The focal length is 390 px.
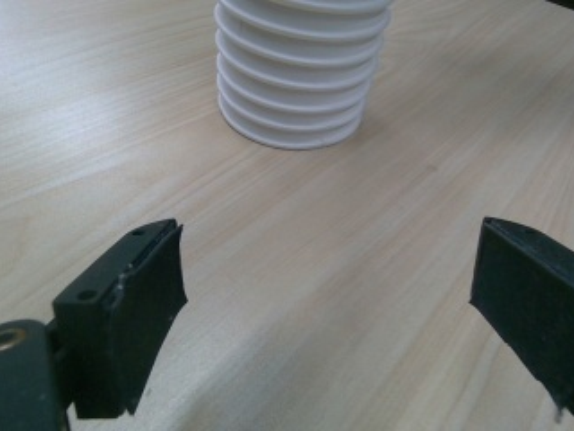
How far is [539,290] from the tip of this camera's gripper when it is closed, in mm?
55

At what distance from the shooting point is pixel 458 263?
174 millimetres

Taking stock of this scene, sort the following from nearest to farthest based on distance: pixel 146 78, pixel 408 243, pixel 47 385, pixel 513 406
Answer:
pixel 47 385 → pixel 513 406 → pixel 408 243 → pixel 146 78

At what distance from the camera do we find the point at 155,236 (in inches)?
3.32

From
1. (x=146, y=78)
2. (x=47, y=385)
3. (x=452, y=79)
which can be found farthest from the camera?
(x=452, y=79)

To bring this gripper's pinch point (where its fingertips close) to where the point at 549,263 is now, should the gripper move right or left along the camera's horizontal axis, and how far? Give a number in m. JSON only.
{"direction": "right", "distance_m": 0.038}

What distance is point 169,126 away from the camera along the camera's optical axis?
8.39 inches

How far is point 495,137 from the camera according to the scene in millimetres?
244

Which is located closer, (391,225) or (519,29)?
(391,225)

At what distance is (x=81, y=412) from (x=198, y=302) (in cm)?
8.0

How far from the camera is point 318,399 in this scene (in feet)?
0.42

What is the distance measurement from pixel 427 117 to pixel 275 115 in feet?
0.36

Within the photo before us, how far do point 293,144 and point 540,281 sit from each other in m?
0.15

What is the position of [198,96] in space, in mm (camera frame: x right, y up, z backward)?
(-54, 72, -235)

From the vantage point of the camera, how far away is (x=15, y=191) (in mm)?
172

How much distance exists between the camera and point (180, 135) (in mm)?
209

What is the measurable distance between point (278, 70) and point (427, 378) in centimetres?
14.2

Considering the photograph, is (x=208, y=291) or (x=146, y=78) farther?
(x=146, y=78)

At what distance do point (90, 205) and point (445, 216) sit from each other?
0.17 meters

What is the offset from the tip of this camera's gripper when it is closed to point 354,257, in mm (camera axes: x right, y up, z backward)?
(19, -11, -56)

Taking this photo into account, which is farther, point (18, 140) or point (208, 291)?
point (18, 140)

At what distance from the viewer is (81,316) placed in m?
0.06

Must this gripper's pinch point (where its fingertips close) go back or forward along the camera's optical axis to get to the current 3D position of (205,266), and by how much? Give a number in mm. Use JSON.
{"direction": "forward", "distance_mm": 44}

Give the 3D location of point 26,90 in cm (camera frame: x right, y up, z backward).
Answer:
(-14.7, 7.0, -21.9)

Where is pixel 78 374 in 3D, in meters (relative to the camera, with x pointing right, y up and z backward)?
(-0.035, -0.027, -0.065)

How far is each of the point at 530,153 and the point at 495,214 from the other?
0.228ft

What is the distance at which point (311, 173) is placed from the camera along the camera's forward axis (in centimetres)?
20.2
